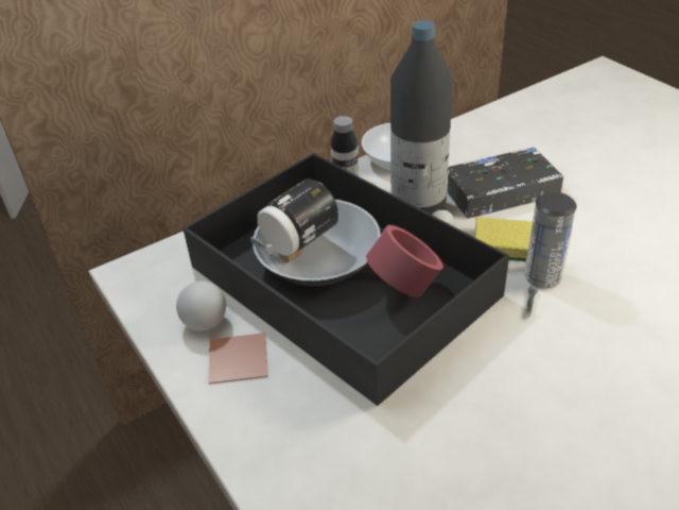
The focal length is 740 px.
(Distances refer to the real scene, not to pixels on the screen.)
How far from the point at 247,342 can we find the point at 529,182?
1.688 ft

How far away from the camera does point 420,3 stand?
5.231ft

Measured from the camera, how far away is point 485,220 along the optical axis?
1.113 meters

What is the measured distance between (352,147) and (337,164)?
4.0cm

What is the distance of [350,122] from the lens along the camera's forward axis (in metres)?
1.174

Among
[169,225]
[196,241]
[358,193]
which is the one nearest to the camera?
[196,241]

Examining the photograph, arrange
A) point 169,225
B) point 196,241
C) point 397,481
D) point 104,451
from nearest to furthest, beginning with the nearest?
point 397,481 < point 196,241 < point 169,225 < point 104,451

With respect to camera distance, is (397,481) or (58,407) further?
(58,407)

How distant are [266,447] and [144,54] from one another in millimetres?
774

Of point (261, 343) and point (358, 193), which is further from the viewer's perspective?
point (358, 193)

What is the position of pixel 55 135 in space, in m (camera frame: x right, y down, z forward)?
(-0.496, -0.209, 1.286)

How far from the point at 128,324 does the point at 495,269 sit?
1.661 feet

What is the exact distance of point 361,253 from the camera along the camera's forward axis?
3.551ft

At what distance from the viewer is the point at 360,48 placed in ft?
5.135

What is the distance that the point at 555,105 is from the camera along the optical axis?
55.58 inches

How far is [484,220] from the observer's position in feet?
3.653

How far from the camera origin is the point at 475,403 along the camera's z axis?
2.918 feet

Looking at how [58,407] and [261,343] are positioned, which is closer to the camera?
[261,343]

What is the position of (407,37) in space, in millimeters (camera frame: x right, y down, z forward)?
(151, -480, 1625)

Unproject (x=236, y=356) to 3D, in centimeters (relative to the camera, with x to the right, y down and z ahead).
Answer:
(-13.5, 13.2, 96.1)

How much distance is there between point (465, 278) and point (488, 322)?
87mm

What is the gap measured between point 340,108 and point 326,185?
47.1 centimetres

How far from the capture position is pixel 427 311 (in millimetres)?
1006
